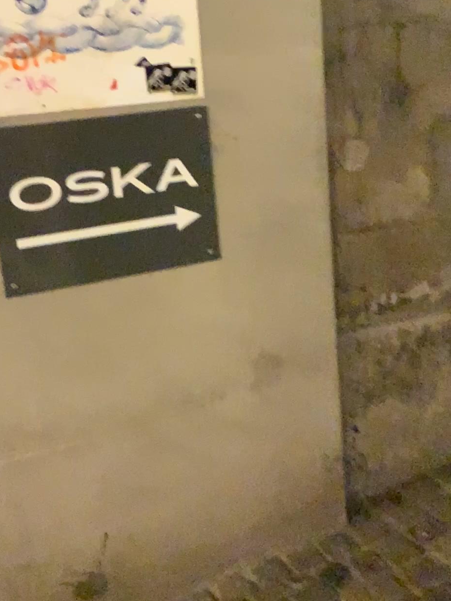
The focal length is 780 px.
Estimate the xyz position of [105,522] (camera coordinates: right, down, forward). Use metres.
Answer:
(-0.31, 0.58, 2.07)

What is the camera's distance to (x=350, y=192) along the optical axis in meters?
2.21

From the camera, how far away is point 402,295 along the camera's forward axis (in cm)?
237

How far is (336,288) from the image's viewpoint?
2.21 m

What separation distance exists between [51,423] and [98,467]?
18 cm

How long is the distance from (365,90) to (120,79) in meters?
0.75

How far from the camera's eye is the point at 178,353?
2036 mm

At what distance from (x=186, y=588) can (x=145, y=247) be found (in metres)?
0.97

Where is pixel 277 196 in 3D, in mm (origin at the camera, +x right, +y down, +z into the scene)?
(137, -274, 2040)

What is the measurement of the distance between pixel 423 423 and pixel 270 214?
918 mm

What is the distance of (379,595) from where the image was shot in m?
2.11

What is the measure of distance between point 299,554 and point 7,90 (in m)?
1.51

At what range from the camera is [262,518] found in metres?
2.27

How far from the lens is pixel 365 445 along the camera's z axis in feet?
7.99

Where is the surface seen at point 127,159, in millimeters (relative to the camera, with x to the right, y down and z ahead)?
(-237, -340, 1854)

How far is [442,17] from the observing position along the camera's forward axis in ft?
7.25

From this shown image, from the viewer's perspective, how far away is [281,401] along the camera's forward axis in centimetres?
220
